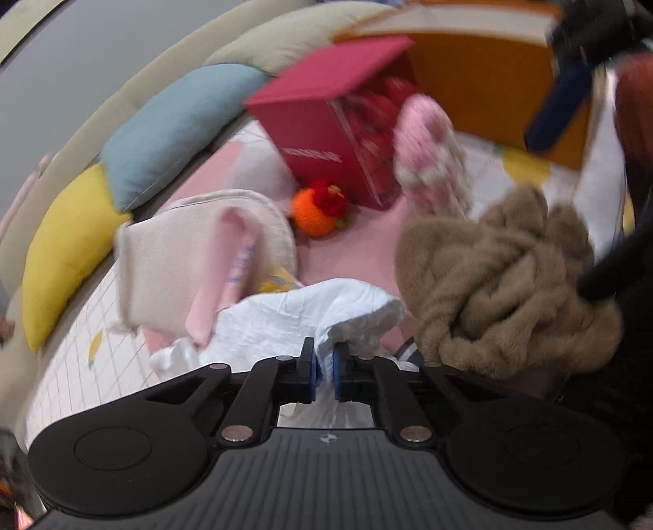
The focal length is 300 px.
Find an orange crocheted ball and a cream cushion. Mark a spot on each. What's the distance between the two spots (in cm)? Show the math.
Orange crocheted ball: pixel (309, 217), depth ≈ 24.0 cm
Cream cushion: pixel (275, 45), depth ≈ 51.2 cm
Gap in the image plane ≈ 45.7 cm
Depth gap = 51.2 - 24.0 = 27.2 cm
Straight-line distance = √(gap in the image plane² + depth gap²) = √(45.7² + 27.2²) = 53.2 cm
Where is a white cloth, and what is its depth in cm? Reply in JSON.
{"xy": [338, 310], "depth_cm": 13.0}
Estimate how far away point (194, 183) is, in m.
0.438
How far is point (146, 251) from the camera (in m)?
0.212
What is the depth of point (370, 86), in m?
0.193
